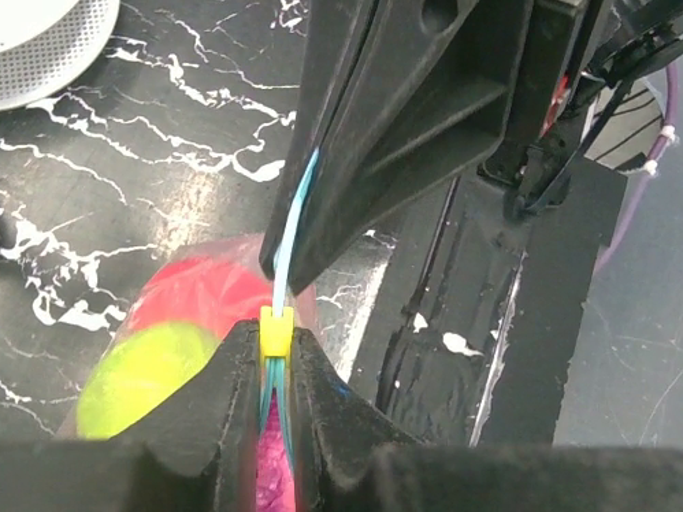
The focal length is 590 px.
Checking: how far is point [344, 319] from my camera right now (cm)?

41.7 cm

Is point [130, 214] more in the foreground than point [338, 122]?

no

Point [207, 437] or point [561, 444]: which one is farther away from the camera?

point [561, 444]

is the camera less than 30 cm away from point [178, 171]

no

